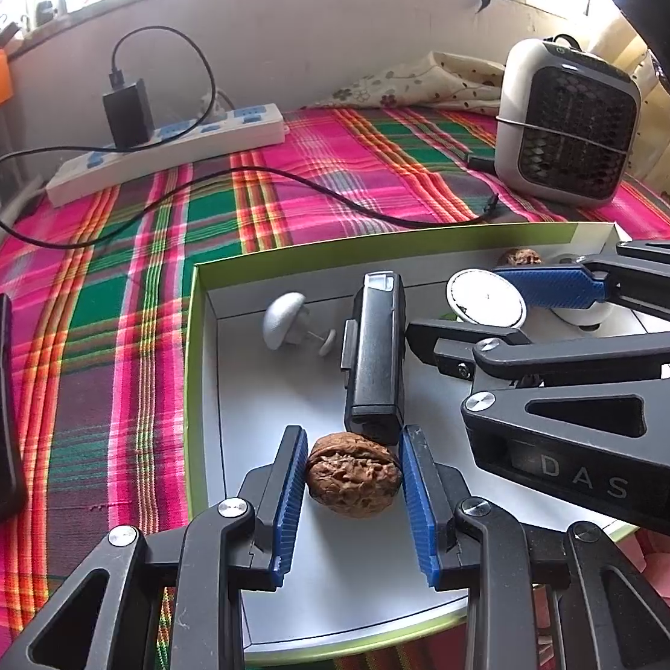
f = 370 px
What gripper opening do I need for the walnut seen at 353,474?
roughly 2.9 centimetres
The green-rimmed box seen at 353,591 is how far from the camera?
roughly 10.0 centimetres
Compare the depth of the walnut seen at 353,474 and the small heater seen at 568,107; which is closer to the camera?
the walnut
